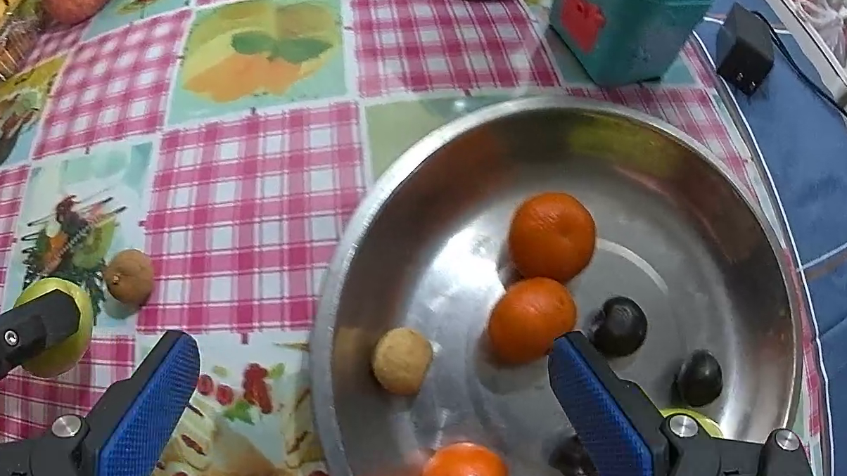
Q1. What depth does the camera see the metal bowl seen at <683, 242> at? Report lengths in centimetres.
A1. 18.4 cm

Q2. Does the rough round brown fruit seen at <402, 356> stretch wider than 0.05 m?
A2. no

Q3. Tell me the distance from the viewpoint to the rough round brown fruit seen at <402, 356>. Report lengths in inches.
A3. 6.3 in

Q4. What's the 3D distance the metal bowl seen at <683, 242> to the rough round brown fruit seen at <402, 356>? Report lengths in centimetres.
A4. 15.9 cm

